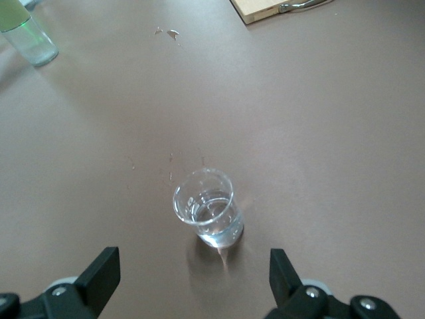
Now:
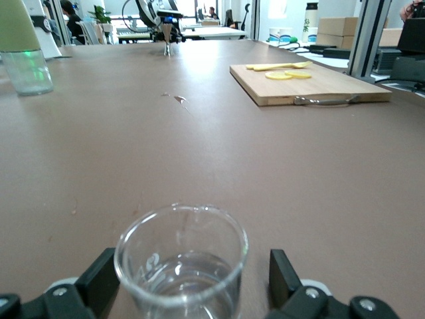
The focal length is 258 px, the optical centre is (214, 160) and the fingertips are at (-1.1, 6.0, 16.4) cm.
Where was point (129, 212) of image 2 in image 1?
[167, 160]
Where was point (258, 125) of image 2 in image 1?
[248, 50]
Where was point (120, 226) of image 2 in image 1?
[165, 171]
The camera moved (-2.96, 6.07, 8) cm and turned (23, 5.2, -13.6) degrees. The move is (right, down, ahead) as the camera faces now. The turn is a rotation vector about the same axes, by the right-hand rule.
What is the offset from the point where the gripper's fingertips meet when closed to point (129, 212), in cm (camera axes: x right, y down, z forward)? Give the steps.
Same point in image 1: (167, 160)
Lens distortion: small
Without the rotation = (167, 160) rotated by (-23, -5.2, 13.6) degrees = (126, 254)
Parallax in y = 254 - 212 = 42 px
Pixels from centre = 254 - 160 = 94 px
Depth = (focal length * move down - pixels from centre * move ahead) / parallax = (258 * 6.07 - 94 * 8) / 42 = (1566.06 - 752) / 42 = 814.06 / 42 = 19.4 cm
Right of the camera = (x - centre x) * depth / focal length = (129 - 214) * 19.4 / 258 = -6.4 cm
Down from the camera = (y - centre y) * depth / focal length = (212 - 160) * 19.4 / 258 = 3.9 cm
Offset = (right, down, depth) - fingertips = (-6.4, 3.9, 19.4) - (-1.1, 6.0, 16.4) = (-5.3, -2.1, 3.0) cm
Between the fingers? no
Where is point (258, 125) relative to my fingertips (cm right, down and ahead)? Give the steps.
Same point in image 1: (248, 50)
Lens distortion: small
Without the rotation = (248, 50) rotated by (-23, -5.2, 13.6) degrees = (234, 167)
Parallax in y = 167 - 125 = 42 px
Pixels from centre = 167 - 160 = 7 px
Depth = (focal length * move down - pixels from centre * move ahead) / parallax = (258 * 6.07 - 7 * 8) / 42 = (1566.06 - 56) / 42 = 1510.06 / 42 = 36.0 cm
Right of the camera = (x - centre x) * depth / focal length = (258 - 214) * 36.0 / 258 = 6.1 cm
Down from the camera = (y - centre y) * depth / focal length = (125 - 160) * 36.0 / 258 = -4.9 cm
Offset = (right, down, depth) - fingertips = (6.1, -4.9, 36.0) - (-1.1, 6.0, 16.4) = (7.2, -10.9, 19.6) cm
Between the fingers? no
